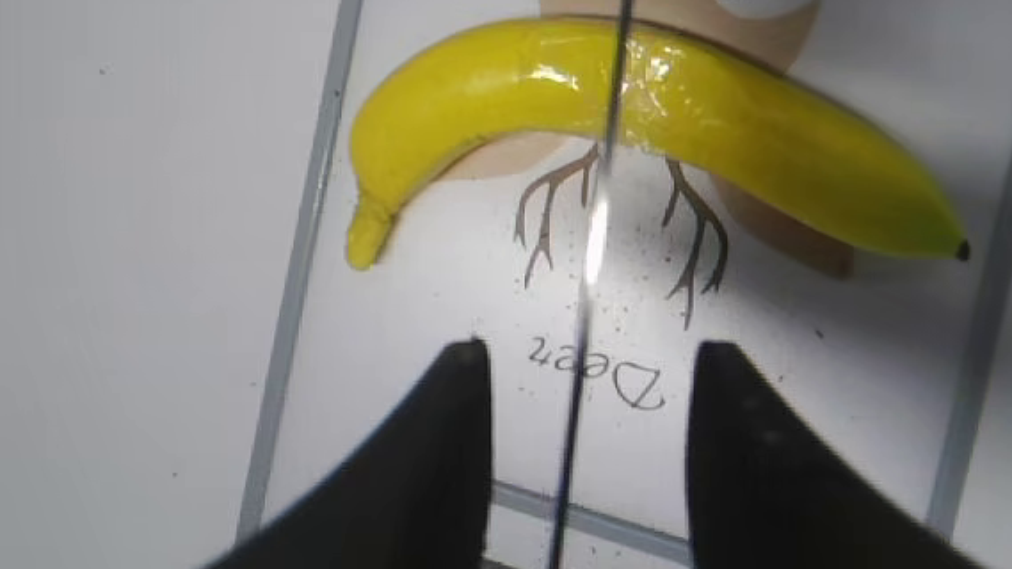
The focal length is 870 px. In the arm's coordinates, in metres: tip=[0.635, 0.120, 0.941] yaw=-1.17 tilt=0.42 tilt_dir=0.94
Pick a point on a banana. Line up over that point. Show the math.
Banana: at (701, 105)
Spot straight below the gripper: (689, 271)
Error right in the picture ≈ 0.005 m
Error up in the picture ≈ 0.049 m
Picture right, in the arm's axes = (cos(yaw), sin(yaw)) = (cos(-1.17), sin(-1.17)) = (0.390, -0.921)
Picture up, in the arm's axes = (-sin(yaw), cos(yaw)) = (0.921, 0.390)
Move = error right × picture right + error up × picture up = 0.005 × (0.390, -0.921) + 0.049 × (0.921, 0.390) = (0.047, 0.015) m
Target = tip + move = (0.635, 0.120) + (0.047, 0.015) = (0.682, 0.135) m
Distance to move = √(0.047² + 0.015²) = 0.049 m
Lined up before the move (within 0.02 m)? 0.049 ≥ 0.02, so no
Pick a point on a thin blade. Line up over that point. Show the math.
Thin blade: at (598, 212)
Spot straight below the gripper: (689, 271)
Error right in the picture ≈ -0.028 m
Error up in the picture ≈ 0.017 m
Picture right, in the arm's axes = (cos(yaw), sin(yaw)) = (cos(-1.17), sin(-1.17)) = (0.390, -0.921)
Picture up, in the arm's axes = (-sin(yaw), cos(yaw)) = (0.921, 0.390)
Move = error right × picture right + error up × picture up = -0.028 × (0.390, -0.921) + 0.017 × (0.921, 0.390) = (0.005, 0.032) m
Target = tip + move = (0.635, 0.120) + (0.005, 0.032) = (0.640, 0.152) m
Distance to move = √(0.005² + 0.032²) = 0.032 m
Lined up before the move (within 0.02 m)? 0.032 ≥ 0.02, so no
